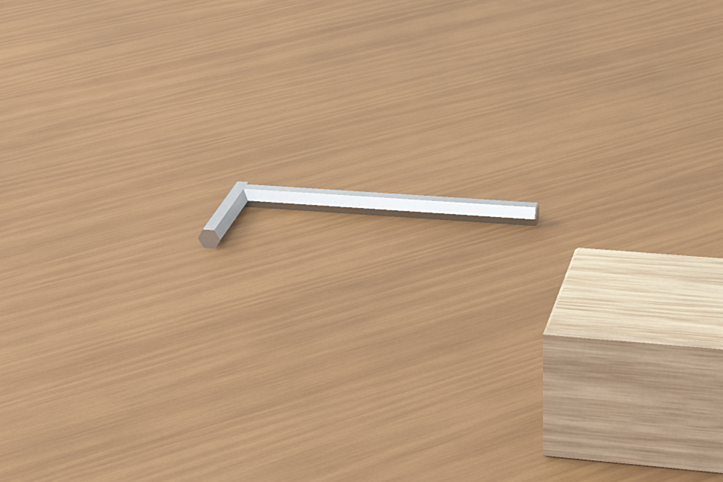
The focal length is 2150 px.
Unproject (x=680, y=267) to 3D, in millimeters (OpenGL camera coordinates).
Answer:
(72, -6, -487)

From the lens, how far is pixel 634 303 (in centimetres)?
47.2

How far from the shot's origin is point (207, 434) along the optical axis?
49.1 centimetres

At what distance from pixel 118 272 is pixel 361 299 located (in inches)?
2.67

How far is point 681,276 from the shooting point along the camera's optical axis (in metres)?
0.48

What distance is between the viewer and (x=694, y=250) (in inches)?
22.43

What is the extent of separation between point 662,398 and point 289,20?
32.2cm

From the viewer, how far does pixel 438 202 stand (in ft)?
1.94

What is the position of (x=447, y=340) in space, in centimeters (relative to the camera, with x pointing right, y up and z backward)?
(2.1, -2.4, -52.8)

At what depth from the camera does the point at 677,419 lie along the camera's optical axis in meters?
0.46

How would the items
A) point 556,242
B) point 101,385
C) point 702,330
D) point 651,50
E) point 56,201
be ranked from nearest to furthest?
point 702,330 < point 101,385 < point 556,242 < point 56,201 < point 651,50

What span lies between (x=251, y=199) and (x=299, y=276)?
1.83 inches

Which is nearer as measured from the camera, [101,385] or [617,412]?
[617,412]

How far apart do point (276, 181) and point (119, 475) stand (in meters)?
0.16

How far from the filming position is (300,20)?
2.459ft

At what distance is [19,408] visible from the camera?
505mm

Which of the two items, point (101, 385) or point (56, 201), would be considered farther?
point (56, 201)

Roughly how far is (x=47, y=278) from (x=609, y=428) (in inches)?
6.81

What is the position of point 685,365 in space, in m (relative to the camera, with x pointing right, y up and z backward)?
(0.069, -0.027, -0.457)

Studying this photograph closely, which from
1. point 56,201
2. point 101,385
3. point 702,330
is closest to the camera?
point 702,330

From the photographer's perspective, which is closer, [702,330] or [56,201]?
[702,330]

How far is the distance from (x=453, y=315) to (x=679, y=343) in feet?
0.32

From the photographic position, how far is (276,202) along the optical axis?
1.973ft
